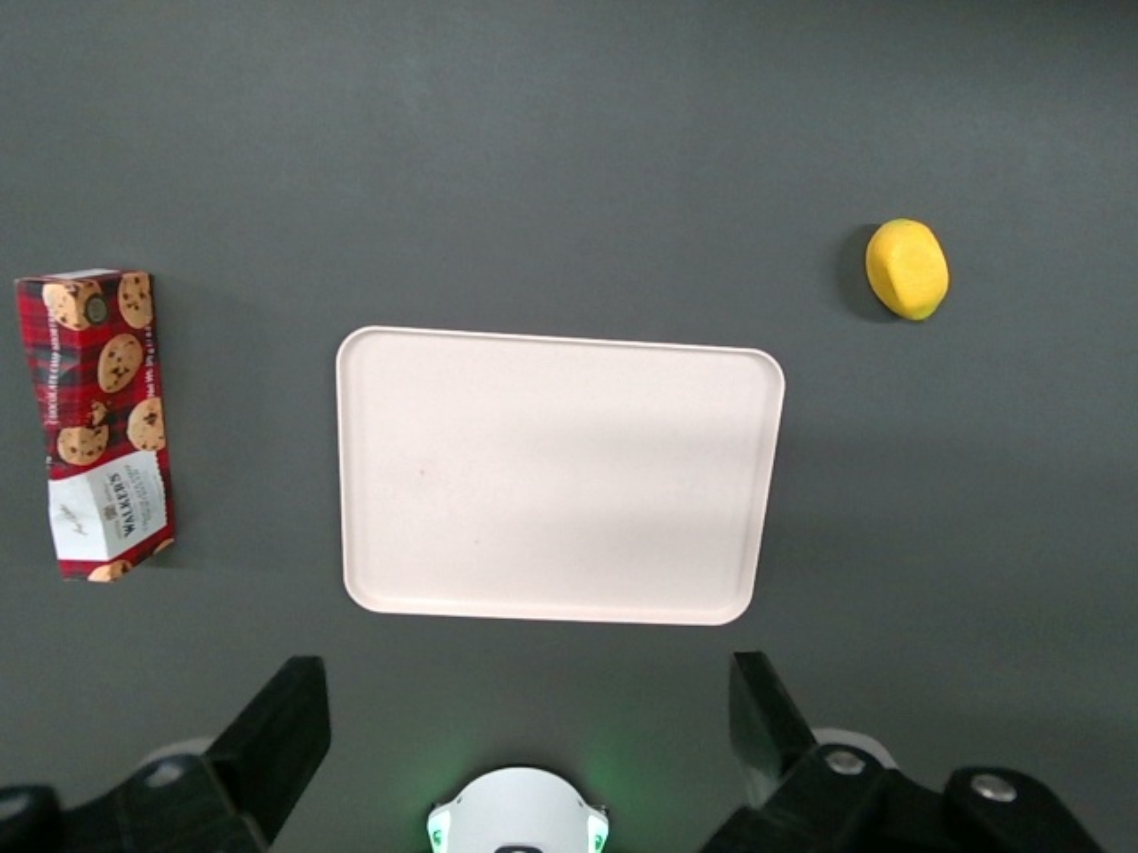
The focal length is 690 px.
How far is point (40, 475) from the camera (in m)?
0.533
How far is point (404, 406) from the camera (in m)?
0.529
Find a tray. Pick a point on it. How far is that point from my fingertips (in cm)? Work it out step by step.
Where the fingertips would meet: pixel (522, 656), depth ≈ 16.3 cm
Tray: pixel (560, 477), depth ≈ 55.2 cm
Ahead = object depth − fingertip depth = 55.2 − 16.3 = 38.9 cm
Right of the fingertips ≈ 0.2 cm
Down from the fingertips ≈ -1.9 cm
Distance = √(ahead² + right² + down²) = √(38.9² + 0.2² + (-1.9)²) = 38.9 cm
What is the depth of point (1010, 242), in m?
0.511
